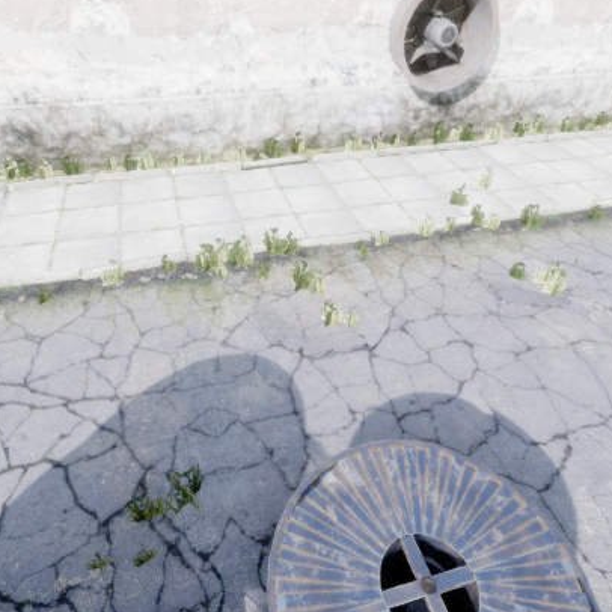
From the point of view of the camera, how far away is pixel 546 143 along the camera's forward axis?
11.5 meters

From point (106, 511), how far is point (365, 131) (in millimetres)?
9212

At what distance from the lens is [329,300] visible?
21.0 ft

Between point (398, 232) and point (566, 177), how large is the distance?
15.3 ft

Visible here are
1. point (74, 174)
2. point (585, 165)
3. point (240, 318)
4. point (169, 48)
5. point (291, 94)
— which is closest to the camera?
point (240, 318)

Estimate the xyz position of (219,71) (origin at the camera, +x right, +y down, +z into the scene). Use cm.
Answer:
(-172, -464, 900)

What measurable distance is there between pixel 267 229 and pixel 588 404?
503cm

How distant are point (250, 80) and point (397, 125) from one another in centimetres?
365

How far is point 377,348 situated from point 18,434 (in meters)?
4.07

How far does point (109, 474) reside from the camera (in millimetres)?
4713

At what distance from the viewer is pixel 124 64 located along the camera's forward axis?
8.42 m

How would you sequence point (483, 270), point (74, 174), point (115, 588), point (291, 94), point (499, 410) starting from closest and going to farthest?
point (115, 588) < point (499, 410) < point (483, 270) < point (74, 174) < point (291, 94)

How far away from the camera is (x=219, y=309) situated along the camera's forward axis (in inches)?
256

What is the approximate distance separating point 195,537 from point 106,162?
25.7 ft

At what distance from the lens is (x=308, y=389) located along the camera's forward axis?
561 centimetres

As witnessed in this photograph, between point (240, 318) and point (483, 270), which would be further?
point (483, 270)

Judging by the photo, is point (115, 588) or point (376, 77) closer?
point (115, 588)

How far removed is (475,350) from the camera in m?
6.22

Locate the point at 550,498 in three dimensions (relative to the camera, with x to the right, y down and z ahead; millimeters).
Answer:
(2273, 1760, 4846)

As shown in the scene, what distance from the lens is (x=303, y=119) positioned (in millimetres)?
10183

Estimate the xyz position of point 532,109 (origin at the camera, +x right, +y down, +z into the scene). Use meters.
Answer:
(5.61, -4.91, 11.78)

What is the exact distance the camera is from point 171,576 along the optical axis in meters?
4.12

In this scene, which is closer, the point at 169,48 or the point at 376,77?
the point at 169,48
